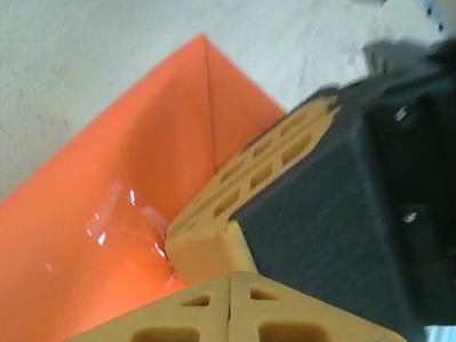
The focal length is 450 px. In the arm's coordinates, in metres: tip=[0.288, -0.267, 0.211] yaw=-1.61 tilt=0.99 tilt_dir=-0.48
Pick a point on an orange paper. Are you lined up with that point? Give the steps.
Orange paper: at (64, 259)
Where the gripper would land if it went straight down: (140, 299)
Gap right in the picture ~ -0.024 m
Gap up in the picture ~ 0.010 m
Picture right, in the arm's axes = (cos(yaw), sin(yaw)) = (cos(-1.61), sin(-1.61)) = (-0.039, -0.999)
Picture up, in the arm's axes = (-sin(yaw), cos(yaw)) = (0.999, -0.039)
Move = gap right * picture right + gap up * picture up = -0.024 * (-0.039, -0.999) + 0.010 * (0.999, -0.039) = (0.011, 0.024) m
New position = tip + move = (0.288, -0.267) + (0.011, 0.024) = (0.299, -0.243) m
Distance to move = sqrt(0.011**2 + 0.024**2) = 0.026 m
Lined up (within 0.02 m)? 0.026 >= 0.02, so no
